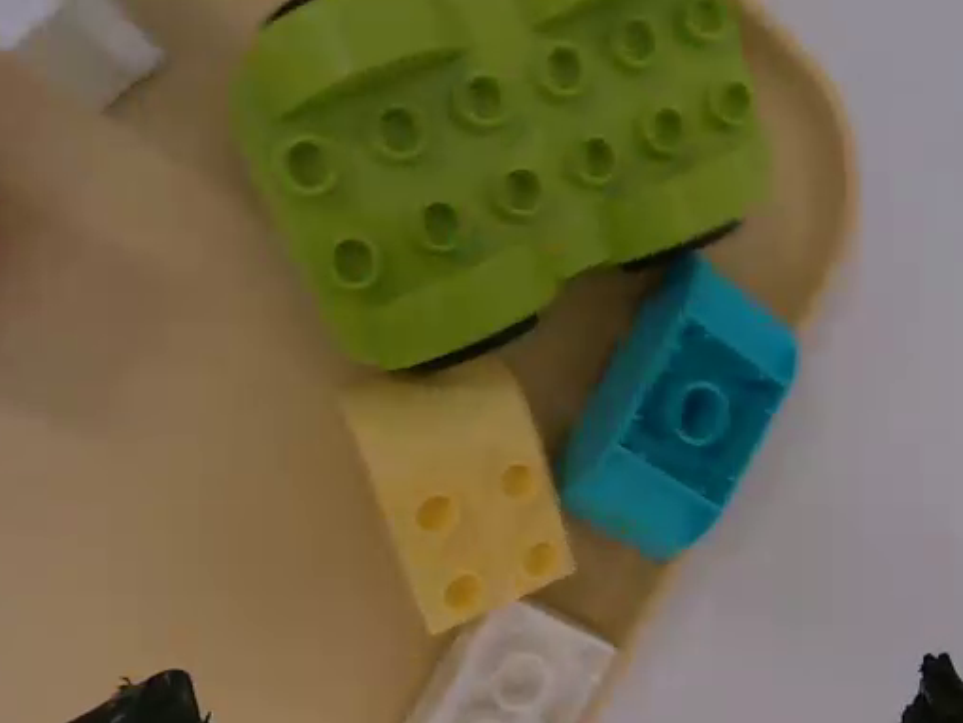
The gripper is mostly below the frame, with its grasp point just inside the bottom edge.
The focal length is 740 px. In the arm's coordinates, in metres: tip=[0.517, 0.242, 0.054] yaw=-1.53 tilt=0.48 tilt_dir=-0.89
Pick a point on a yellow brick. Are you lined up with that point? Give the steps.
Yellow brick: at (448, 438)
Going straight down, the gripper lands at: (451, 594)
Error right in the picture ≈ 0.002 m
Error up in the picture ≈ 0.029 m
Picture right, in the arm's axes = (cos(yaw), sin(yaw)) = (cos(-1.53), sin(-1.53)) = (0.041, -0.999)
Picture up, in the arm's axes = (-sin(yaw), cos(yaw)) = (0.999, 0.041)
Move = error right × picture right + error up × picture up = 0.002 × (0.041, -0.999) + 0.029 × (0.999, 0.041) = (0.029, -0.001) m
New position = tip + move = (0.517, 0.242) + (0.029, -0.001) = (0.546, 0.241) m
Length of the move = √(0.029² + (-0.001)²) = 0.029 m
Lined up (within 0.02 m)? 0.029 ≥ 0.02, so no
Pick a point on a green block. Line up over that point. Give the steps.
Green block: at (457, 150)
Going straight down, the gripper lands at: (451, 594)
Error right in the picture ≈ 0.004 m
Error up in the picture ≈ 0.080 m
Picture right, in the arm's axes = (cos(yaw), sin(yaw)) = (cos(-1.53), sin(-1.53)) = (0.041, -0.999)
Picture up, in the arm's axes = (-sin(yaw), cos(yaw)) = (0.999, 0.041)
Move = error right × picture right + error up × picture up = 0.004 × (0.041, -0.999) + 0.080 × (0.999, 0.041) = (0.080, -0.001) m
New position = tip + move = (0.517, 0.242) + (0.080, -0.001) = (0.597, 0.241) m
Length of the move = √(0.080² + (-0.001)²) = 0.080 m
Lined up already (within 0.02 m)? 0.080 ≥ 0.02, so no
